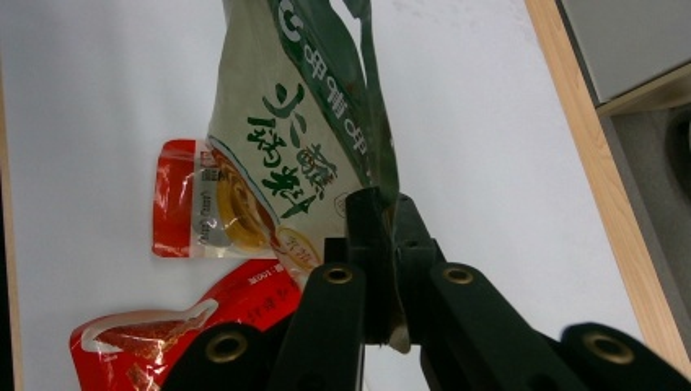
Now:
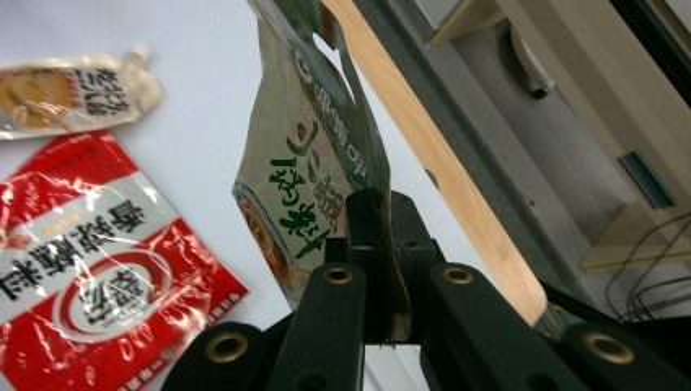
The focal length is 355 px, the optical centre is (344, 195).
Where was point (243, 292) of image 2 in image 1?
out of view
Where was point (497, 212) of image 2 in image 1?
hidden
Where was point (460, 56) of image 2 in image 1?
[618, 136]
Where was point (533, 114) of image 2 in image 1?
[688, 226]
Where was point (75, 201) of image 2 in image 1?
hidden
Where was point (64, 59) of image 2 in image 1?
hidden
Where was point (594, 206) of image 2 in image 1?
out of view
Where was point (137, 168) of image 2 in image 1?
hidden
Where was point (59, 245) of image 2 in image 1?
out of view
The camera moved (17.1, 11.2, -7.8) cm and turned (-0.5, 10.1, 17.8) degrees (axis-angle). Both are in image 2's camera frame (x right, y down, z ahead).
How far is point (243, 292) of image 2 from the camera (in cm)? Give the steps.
In image 1: out of view, so can't triangulate
Estimated depth ~ 31.9 cm
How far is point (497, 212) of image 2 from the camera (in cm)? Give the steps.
In image 1: hidden, so can't triangulate
Estimated depth ~ 138.1 cm
